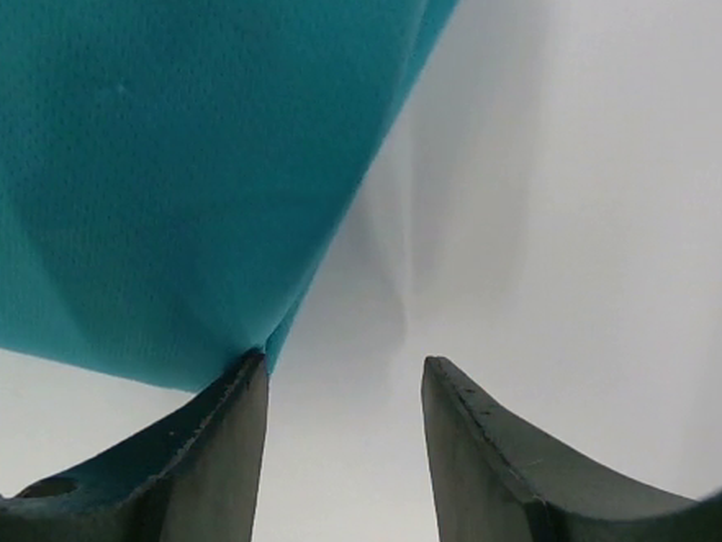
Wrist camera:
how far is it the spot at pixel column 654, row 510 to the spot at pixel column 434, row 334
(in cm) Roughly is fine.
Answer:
11 cm
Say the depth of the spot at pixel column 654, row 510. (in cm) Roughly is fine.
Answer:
7 cm
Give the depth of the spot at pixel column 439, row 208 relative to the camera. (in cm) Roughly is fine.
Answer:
16 cm
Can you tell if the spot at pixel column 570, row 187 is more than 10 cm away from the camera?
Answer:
yes
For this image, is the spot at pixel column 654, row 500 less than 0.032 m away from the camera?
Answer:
no
